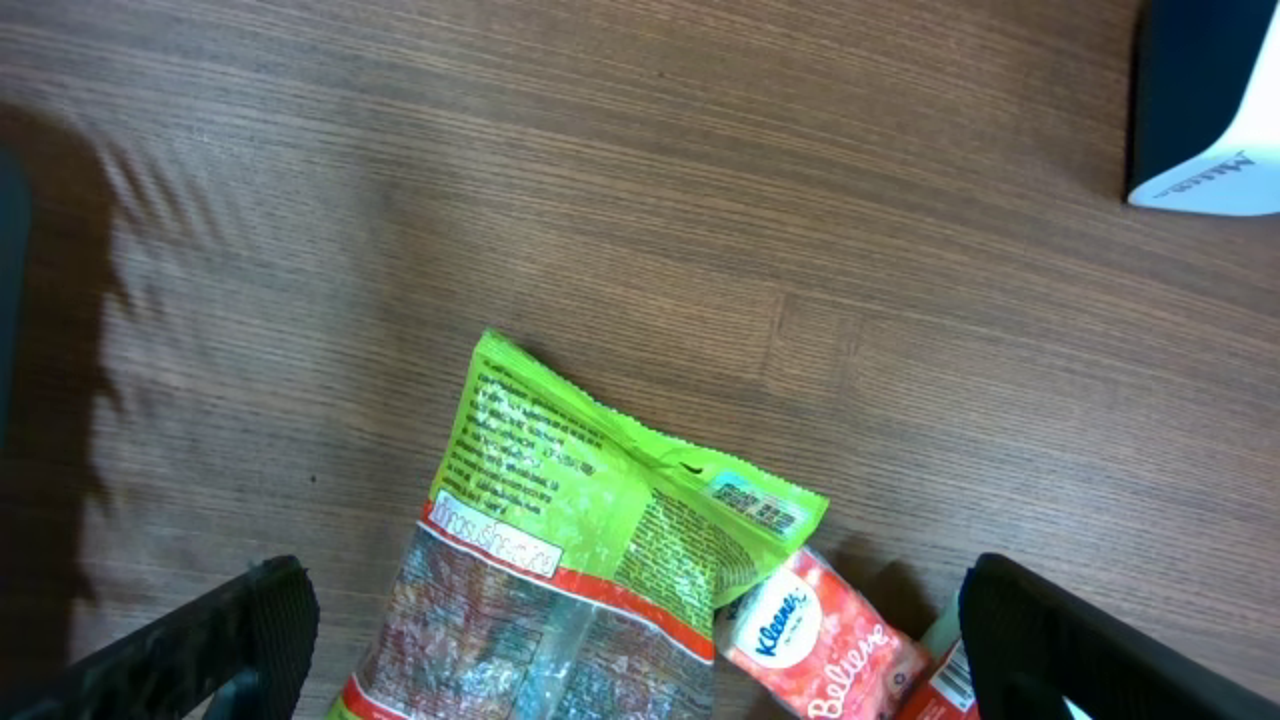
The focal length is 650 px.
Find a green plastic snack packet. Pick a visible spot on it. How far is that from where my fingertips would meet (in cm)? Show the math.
Where the fingertips would meet: at (635, 590), depth ≈ 9.5 cm
Green plastic snack packet: at (603, 529), depth ≈ 22.2 cm
Forward = object depth − fingertip depth = 22.2 − 9.5 = 12.7 cm
Right of the fingertips ≈ -1.2 cm
Down from the fingertips ≈ 2.4 cm
Total distance = √(forward² + right² + down²) = √(12.7² + (-1.2)² + 2.4²) = 13.0 cm
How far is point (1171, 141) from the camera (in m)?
0.276
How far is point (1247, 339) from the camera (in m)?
0.314
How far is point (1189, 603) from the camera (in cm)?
30.6
